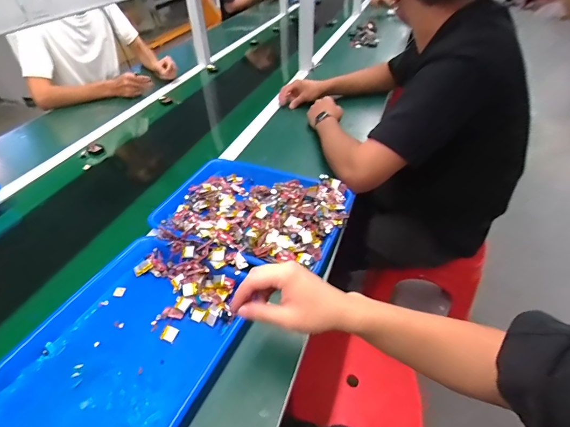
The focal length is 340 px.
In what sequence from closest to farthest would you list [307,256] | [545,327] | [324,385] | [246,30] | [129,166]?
1. [545,327]
2. [307,256]
3. [324,385]
4. [129,166]
5. [246,30]

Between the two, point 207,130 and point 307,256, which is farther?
point 207,130

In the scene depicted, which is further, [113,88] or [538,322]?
[113,88]

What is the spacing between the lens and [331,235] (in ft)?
1.86

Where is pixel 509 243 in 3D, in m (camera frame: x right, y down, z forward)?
(0.881, 0.118, 1.409)

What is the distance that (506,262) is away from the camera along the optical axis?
1.42m

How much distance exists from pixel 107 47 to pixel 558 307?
1978 millimetres

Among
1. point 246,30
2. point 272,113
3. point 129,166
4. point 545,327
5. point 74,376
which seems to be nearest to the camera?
point 545,327

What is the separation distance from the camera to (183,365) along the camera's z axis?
427 millimetres

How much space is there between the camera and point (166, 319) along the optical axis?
468mm

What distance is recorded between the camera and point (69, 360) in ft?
1.39

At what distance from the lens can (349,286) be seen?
1112 mm

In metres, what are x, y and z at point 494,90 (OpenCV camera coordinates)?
(0.416, -0.247, 0.712)

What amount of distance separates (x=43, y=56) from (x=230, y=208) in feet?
3.07

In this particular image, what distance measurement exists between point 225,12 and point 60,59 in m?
1.33

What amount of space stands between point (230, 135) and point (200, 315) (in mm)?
1621

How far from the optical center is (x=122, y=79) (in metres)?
1.06

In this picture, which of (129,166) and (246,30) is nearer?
(129,166)

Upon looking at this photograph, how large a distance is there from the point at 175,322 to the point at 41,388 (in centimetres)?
17.5

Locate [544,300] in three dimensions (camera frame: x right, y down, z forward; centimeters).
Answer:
(99.4, 33.6, 138.7)

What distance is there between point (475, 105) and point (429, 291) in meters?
0.70

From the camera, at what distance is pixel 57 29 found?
105.4 cm

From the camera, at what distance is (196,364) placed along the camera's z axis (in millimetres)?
429
